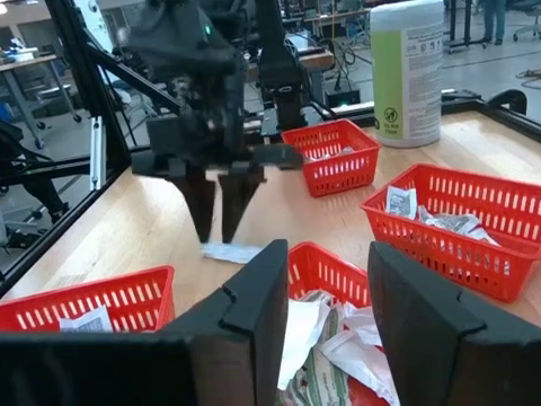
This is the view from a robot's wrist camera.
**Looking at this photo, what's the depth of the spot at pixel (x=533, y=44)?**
About 349.4 cm

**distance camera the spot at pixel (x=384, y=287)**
About 8.9 cm

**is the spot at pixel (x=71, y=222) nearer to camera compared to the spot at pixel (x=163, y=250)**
No

